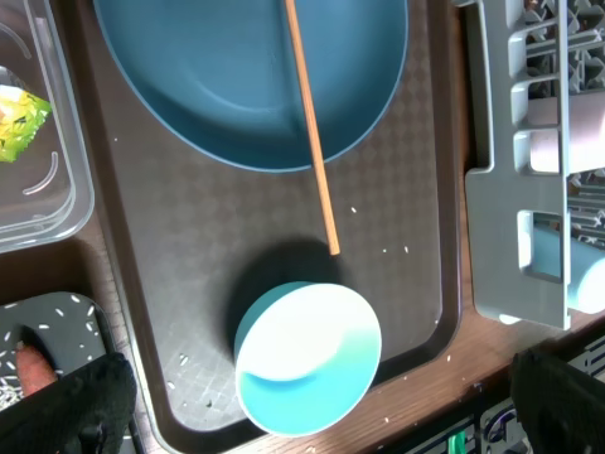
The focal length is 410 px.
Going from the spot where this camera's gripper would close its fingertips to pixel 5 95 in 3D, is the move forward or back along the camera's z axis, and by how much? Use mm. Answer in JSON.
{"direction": "forward", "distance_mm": 102}

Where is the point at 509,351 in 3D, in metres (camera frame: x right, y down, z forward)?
(0.251, 0.150, 0.482)

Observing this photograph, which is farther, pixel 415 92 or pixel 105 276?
pixel 415 92

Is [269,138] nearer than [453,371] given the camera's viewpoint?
Yes

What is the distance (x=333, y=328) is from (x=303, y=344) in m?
0.029

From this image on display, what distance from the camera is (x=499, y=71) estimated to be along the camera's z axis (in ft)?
1.110

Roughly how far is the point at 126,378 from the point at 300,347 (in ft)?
0.862

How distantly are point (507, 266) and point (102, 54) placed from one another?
376 millimetres

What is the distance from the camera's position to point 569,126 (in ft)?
1.073

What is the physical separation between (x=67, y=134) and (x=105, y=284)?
0.325 ft

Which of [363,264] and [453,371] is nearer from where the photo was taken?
[363,264]

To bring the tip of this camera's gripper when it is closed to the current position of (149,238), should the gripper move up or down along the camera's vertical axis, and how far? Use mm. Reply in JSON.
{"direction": "up", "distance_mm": 26}

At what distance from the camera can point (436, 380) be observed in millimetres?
435

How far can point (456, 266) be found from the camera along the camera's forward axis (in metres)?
0.404

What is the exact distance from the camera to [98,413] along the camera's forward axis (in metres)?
0.084

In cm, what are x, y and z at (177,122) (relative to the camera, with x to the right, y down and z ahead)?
(-7.7, -6.4, 25.6)

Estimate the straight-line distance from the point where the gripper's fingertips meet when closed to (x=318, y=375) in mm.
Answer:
273

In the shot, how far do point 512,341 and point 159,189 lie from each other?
43.4 centimetres

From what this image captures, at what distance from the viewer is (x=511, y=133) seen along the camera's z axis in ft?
1.136

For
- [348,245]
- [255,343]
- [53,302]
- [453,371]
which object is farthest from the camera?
[453,371]

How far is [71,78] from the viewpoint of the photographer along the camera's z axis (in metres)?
0.250

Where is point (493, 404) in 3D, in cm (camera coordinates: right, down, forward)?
(21.7, 20.1, 45.3)

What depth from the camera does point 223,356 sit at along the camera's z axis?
1.062ft

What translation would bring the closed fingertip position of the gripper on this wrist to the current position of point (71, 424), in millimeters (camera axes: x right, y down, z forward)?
(-45, 2, -20)

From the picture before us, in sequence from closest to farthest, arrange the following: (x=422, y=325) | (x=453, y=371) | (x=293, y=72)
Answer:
(x=293, y=72) < (x=422, y=325) < (x=453, y=371)

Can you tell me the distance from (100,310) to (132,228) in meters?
0.059

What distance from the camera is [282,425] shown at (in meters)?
0.310
